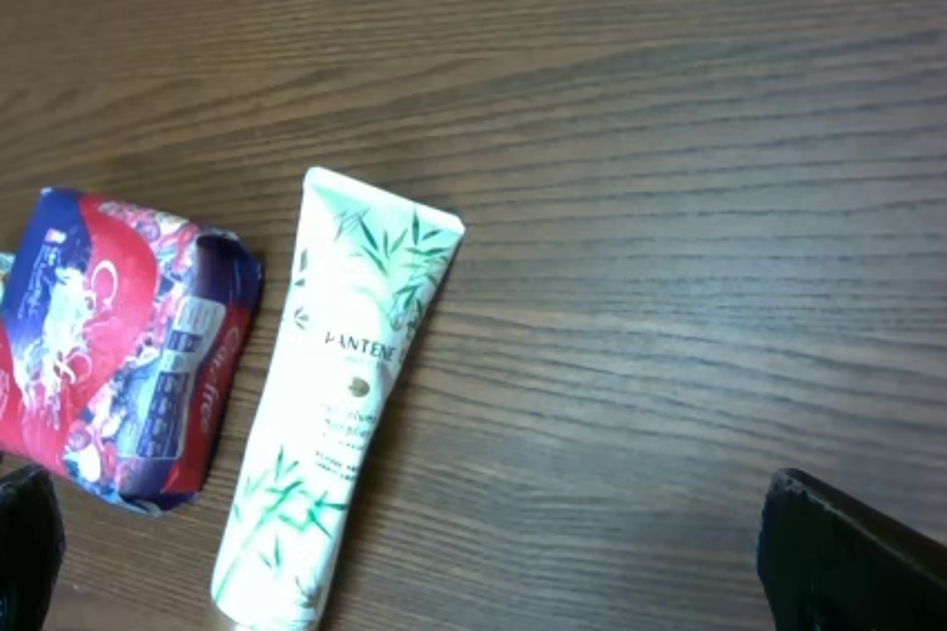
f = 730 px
Input: Someone wants to drag the packet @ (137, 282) to the tube. Do they drag it right or left in the picture?
Output: right
Input: Does moving the gripper forward 0.44 m result in the fingertips stopping short of the packet? Write 1 for yes and 0 for no.
Output: 0
